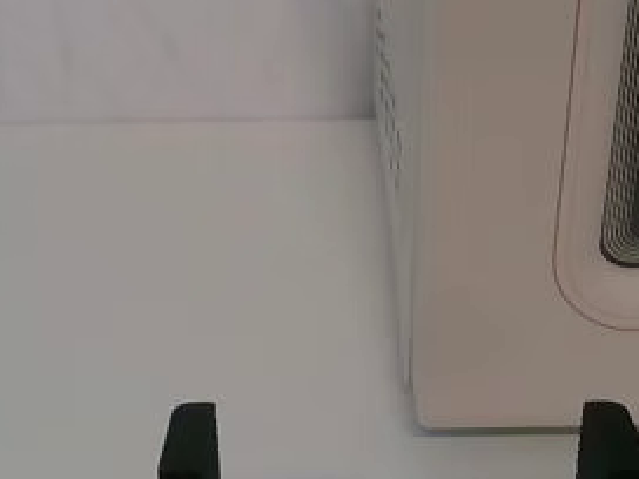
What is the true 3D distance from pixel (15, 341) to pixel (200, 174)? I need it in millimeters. Straight line: 154 mm.
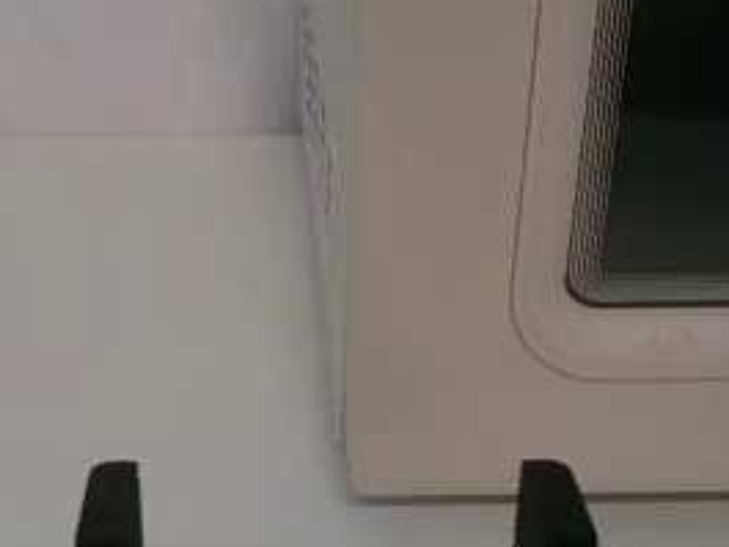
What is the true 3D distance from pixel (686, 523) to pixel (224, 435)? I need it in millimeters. Straight line: 151 mm.
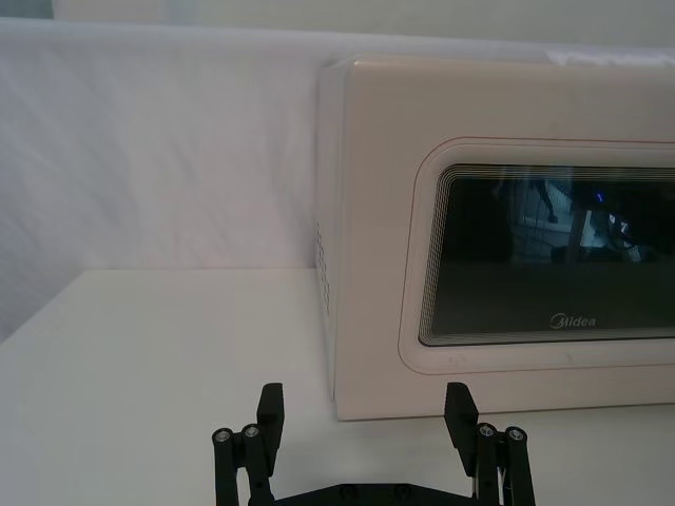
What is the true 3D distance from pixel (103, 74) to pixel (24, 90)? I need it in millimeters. Straight line: 88 mm.
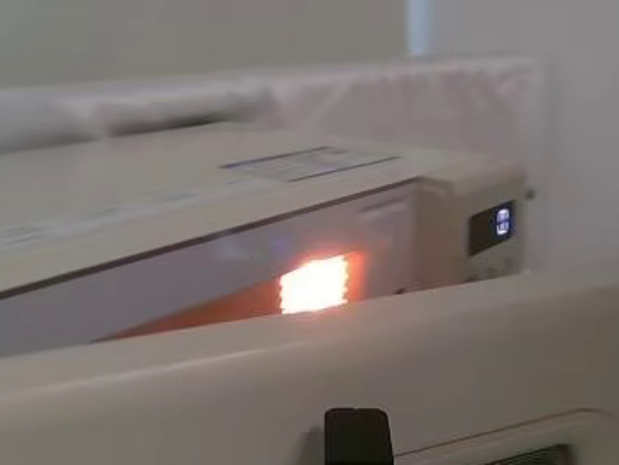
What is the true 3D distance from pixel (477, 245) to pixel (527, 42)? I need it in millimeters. Straight line: 716 mm.
